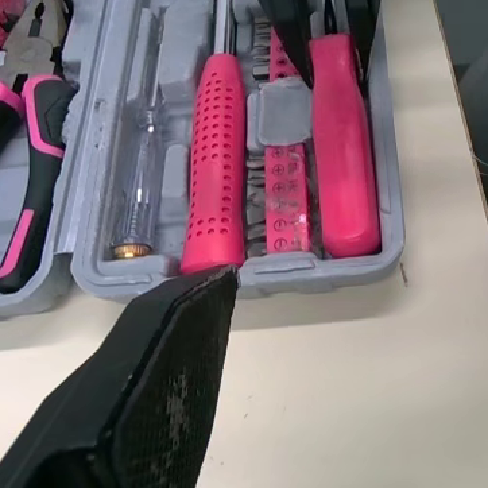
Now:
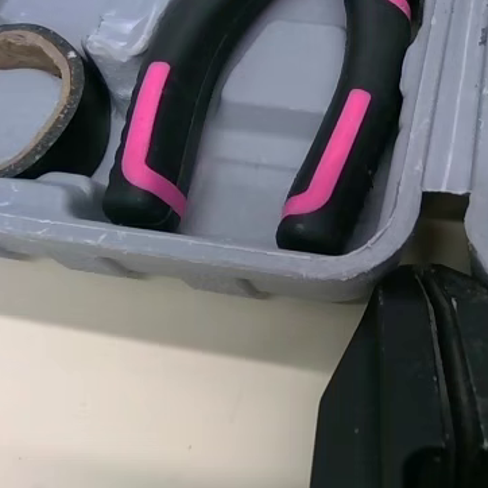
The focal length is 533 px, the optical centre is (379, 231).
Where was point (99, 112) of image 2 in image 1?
out of view
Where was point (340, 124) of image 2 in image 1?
[19, 229]
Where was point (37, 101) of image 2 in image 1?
out of view
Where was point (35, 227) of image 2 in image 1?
out of view
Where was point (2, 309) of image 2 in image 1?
out of view
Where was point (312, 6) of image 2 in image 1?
[20, 155]
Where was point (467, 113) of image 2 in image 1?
[76, 212]
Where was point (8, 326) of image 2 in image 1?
out of view
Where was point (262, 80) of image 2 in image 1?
out of view
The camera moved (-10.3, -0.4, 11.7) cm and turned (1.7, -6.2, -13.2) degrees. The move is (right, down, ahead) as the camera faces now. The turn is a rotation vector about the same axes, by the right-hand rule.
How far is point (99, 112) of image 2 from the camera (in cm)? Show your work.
In image 1: out of view, so can't triangulate
Depth by eye ≈ 10.8 cm
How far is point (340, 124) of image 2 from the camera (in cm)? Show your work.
In image 1: (19, 229)
Lens distortion: too large to triangulate
Depth by eye ≈ 9.3 cm
